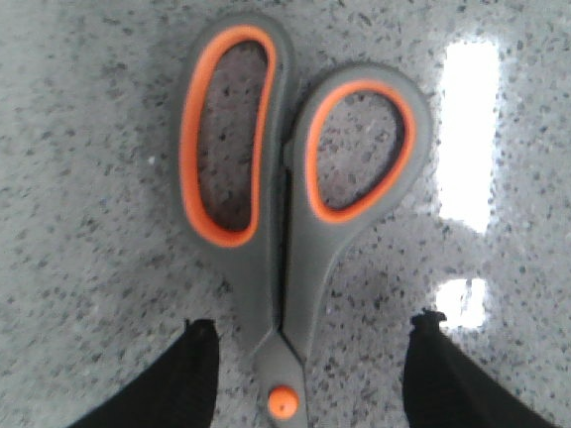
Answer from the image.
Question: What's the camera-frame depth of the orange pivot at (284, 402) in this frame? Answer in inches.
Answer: approx. 6.4 inches

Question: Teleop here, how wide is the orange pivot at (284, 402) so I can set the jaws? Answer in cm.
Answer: approx. 1.0 centimetres

